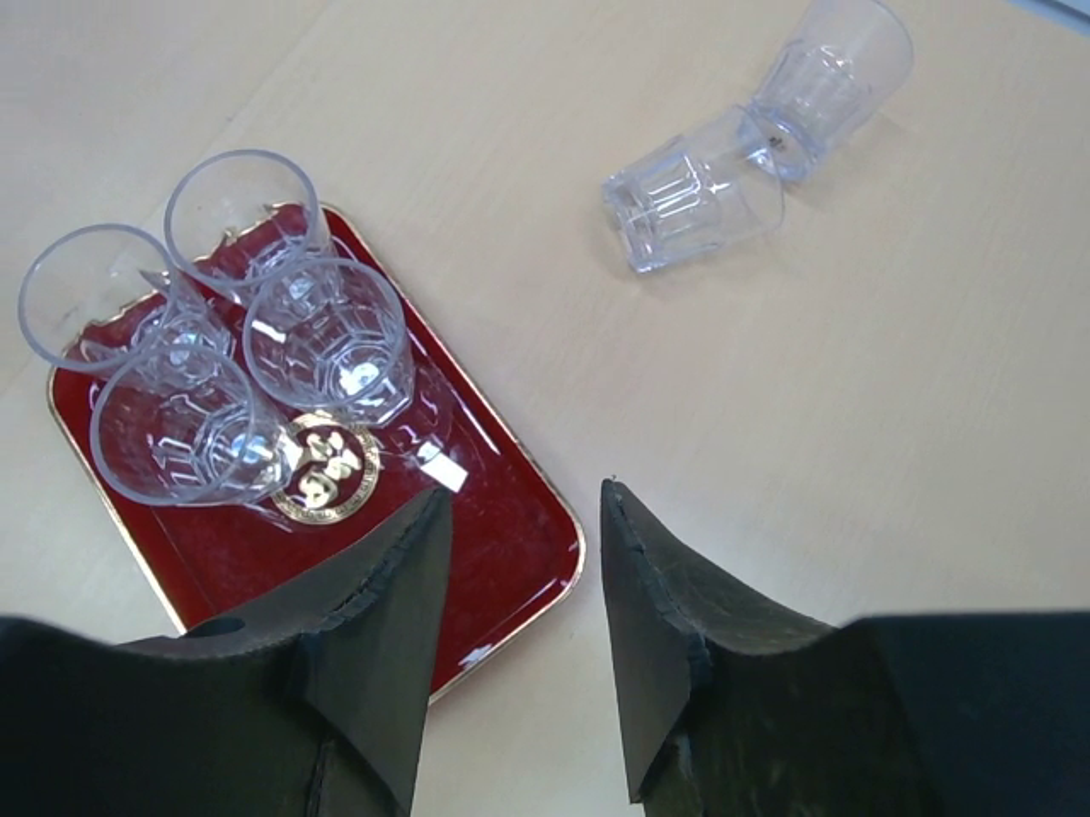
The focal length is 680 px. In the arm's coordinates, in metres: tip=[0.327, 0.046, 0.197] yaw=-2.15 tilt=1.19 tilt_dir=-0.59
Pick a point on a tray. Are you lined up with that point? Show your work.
Tray: pixel (503, 519)
Going straight down, the gripper lands at: (536, 568)
Gap right in the image ≈ -0.016 m
Gap up in the image ≈ 0.022 m
Image right, in the arm's axes = (cos(yaw), sin(yaw)) = (cos(-2.15), sin(-2.15)) = (-0.547, -0.837)
Image up, in the arm's axes = (-sin(yaw), cos(yaw)) = (0.837, -0.547)
Move = gap right × image right + gap up × image up = -0.016 × (-0.547, -0.837) + 0.022 × (0.837, -0.547) = (0.027, 0.001) m
Target = tip + move = (0.327, 0.046) + (0.027, 0.001) = (0.354, 0.047) m
Distance to move = √(0.027² + 0.001²) = 0.027 m
Lined up (within 0.02 m)? 0.027 ≥ 0.02, so no
